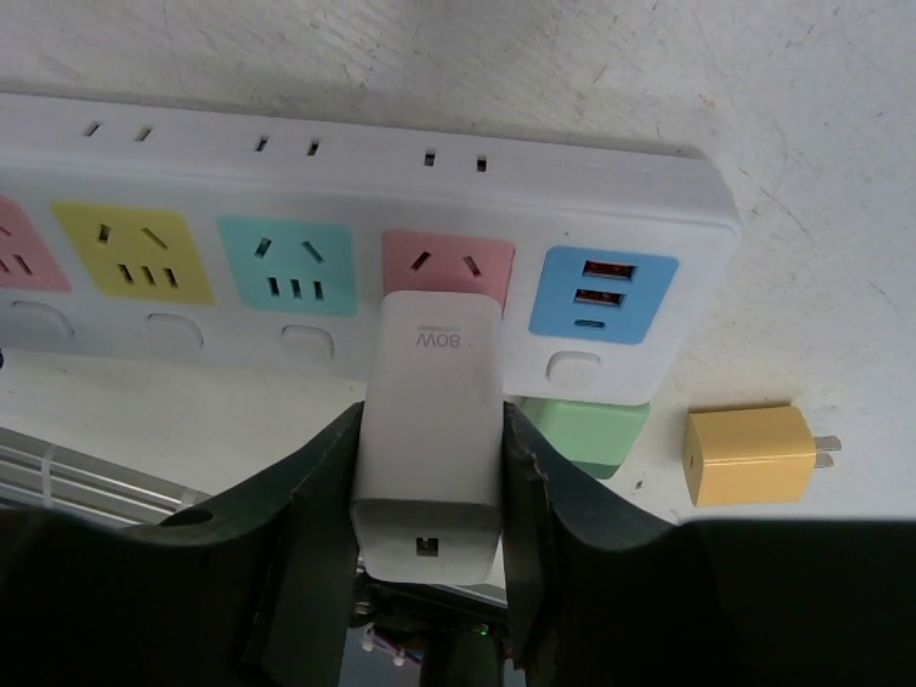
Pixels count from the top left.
(1) From where the camera stands, is the yellow plug or the white charger closer?
Solution: the white charger
(2) What's the minimum gripper opening that fits around the white charger? No need to be exact.
Solution: about 3 centimetres
(3) wondering how long the white charger is
No need to be exact.
Solution: about 7 centimetres
